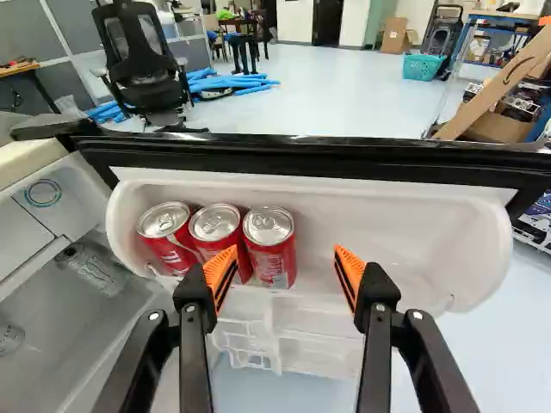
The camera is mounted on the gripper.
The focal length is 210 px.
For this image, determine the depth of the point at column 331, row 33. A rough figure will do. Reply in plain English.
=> It's 535 centimetres away.
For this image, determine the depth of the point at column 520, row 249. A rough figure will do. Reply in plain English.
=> It's 103 centimetres away.
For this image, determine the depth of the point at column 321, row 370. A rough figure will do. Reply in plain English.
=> It's 66 centimetres away.
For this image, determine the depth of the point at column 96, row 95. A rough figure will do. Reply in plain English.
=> It's 235 centimetres away.
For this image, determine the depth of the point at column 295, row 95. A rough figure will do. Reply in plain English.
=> It's 284 centimetres away.
